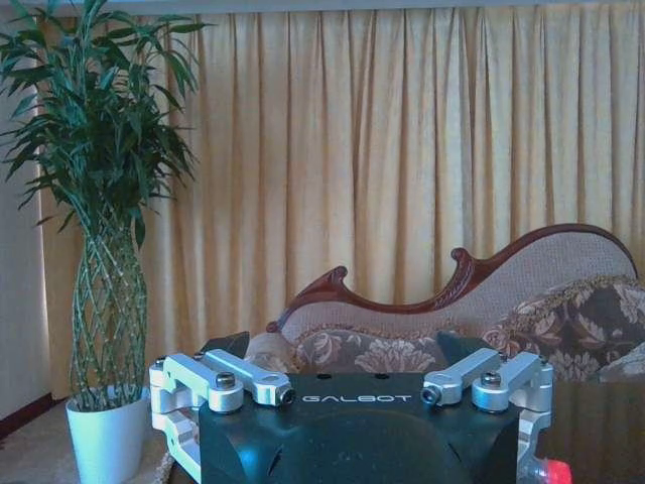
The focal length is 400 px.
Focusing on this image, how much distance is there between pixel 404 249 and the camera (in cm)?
237.8

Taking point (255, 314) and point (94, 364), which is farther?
point (255, 314)

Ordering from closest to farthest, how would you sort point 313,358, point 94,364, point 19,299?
point 313,358 < point 94,364 < point 19,299

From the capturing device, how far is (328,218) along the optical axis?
2.383m

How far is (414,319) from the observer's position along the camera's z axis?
178.5cm

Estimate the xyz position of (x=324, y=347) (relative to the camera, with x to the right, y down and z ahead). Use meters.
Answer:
(0.001, 0.393, 1.558)

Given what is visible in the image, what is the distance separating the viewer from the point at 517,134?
235.2 cm

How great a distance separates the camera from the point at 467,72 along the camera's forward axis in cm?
231.6

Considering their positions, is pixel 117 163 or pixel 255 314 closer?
pixel 117 163

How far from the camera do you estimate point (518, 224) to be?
2384 millimetres

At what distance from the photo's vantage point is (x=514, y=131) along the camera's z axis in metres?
2.352

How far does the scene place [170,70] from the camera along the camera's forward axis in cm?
235.2

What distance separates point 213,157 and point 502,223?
1763 mm

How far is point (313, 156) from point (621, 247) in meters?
1.623

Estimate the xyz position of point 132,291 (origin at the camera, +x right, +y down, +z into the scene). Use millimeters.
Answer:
(-840, 197, 1738)

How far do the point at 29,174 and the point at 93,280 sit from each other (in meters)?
1.167

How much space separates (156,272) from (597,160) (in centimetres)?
270.4

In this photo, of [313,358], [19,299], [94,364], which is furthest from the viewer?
[19,299]

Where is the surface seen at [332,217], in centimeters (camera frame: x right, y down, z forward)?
(4.9, -17.7, 237.0)

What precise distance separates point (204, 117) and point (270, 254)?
2.974ft

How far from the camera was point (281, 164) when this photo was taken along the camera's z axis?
7.762 feet

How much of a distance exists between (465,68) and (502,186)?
2.374ft
